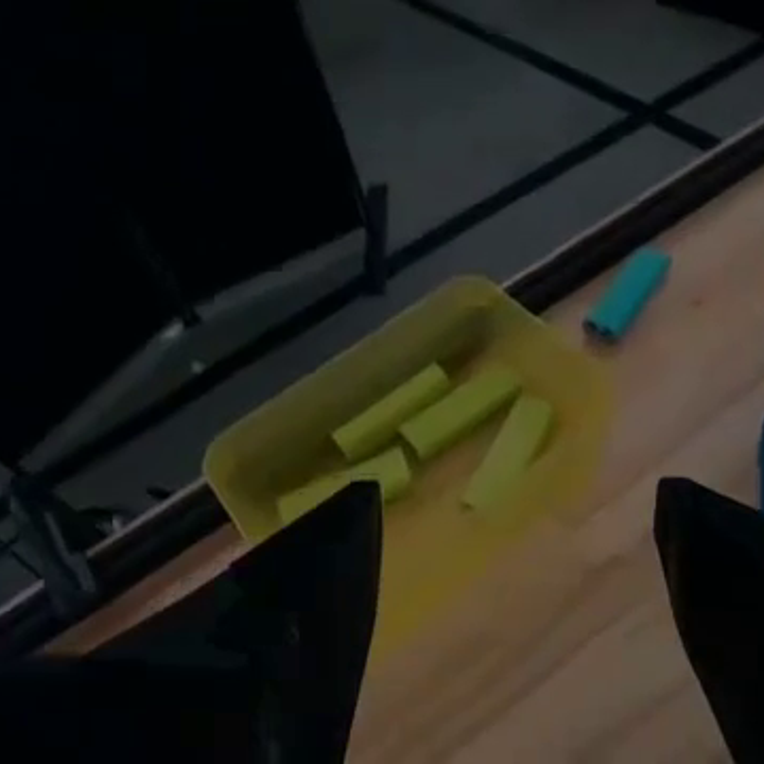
If the goal is clearance from the yellow bin seen at (266, 450), is the correct sideways move for the gripper right or left? right
Moving 31 centimeters along the pointing direction, do the gripper's fingertips overshoot the yellow bin seen at (266, 450)? (Y/N) Y
